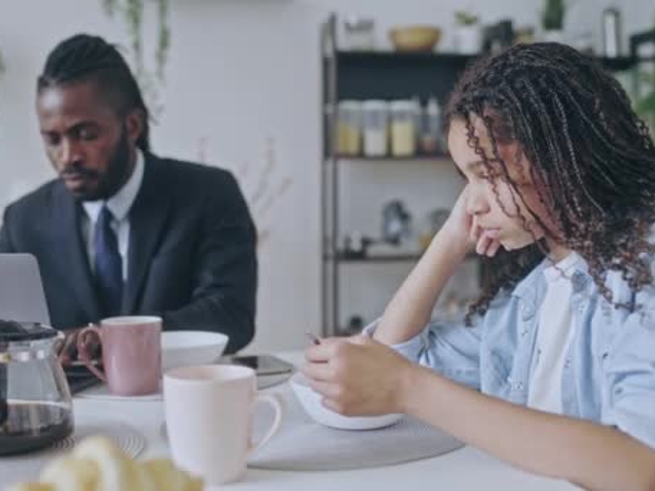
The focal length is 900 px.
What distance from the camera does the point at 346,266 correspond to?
3.45 m

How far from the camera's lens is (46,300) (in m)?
1.14

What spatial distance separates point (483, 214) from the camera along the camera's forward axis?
3.18ft

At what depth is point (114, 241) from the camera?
1.79 m

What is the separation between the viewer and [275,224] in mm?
3370

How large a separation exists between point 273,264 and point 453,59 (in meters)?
1.02

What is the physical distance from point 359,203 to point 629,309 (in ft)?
8.56

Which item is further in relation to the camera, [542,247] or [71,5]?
[71,5]

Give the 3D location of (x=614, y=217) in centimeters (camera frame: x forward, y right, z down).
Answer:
(91, 29, -3)

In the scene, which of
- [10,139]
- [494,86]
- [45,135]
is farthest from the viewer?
[10,139]

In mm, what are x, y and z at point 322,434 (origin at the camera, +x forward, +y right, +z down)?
(914, -5, 192)

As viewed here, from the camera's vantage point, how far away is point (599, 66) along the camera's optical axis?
38.7 inches

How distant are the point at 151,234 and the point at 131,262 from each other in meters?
0.08

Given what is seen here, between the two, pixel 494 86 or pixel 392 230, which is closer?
pixel 494 86

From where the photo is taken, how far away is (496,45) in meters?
3.31

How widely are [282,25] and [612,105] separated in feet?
8.33

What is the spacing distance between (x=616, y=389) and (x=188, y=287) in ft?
3.89

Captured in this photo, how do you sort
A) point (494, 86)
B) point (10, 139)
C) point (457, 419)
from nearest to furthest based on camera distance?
point (457, 419)
point (494, 86)
point (10, 139)

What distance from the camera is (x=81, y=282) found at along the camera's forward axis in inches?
66.7

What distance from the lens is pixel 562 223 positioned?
0.93 m

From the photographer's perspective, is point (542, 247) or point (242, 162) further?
point (242, 162)

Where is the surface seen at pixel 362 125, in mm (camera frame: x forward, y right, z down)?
(3284, 128, -437)

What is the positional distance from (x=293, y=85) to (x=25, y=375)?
2609 mm
